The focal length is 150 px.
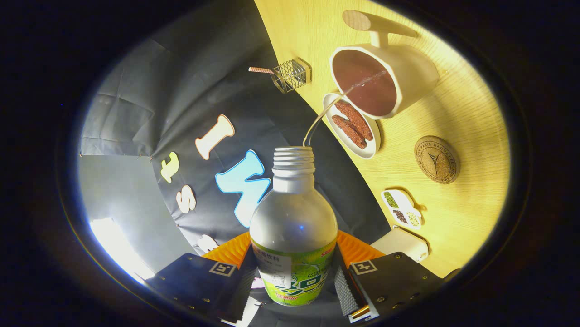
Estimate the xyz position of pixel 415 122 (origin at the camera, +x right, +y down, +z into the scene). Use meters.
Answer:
(0.173, -0.076, 0.148)

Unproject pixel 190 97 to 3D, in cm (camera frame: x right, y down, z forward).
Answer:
(-62.3, -49.5, 62.6)

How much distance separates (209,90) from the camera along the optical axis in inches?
25.34

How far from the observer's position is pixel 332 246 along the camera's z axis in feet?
0.299

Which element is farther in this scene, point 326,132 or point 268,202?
point 326,132

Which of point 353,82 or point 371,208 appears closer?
point 353,82

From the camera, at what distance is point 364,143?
0.346m

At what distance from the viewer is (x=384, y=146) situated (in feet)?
0.918

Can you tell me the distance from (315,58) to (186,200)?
1.051 m

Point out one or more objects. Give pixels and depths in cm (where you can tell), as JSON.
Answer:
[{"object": "white cup", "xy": [380, 77]}, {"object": "white block", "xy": [403, 243], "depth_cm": 29.4}, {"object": "round cork coaster", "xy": [437, 160]}, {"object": "thin clear stream", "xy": [333, 103]}, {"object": "small white tray", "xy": [402, 209], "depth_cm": 31.8}, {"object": "wire holder", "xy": [292, 74]}]

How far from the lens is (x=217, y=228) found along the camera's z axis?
70.5cm

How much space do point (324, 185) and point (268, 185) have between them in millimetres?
241

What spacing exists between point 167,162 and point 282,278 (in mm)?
1169

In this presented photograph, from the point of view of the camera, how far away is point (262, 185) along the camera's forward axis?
644mm

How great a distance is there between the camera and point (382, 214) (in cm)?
56.0

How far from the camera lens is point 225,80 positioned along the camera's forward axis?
629 millimetres

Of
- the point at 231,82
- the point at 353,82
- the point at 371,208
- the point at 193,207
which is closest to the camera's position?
the point at 353,82

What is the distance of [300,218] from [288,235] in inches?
0.55
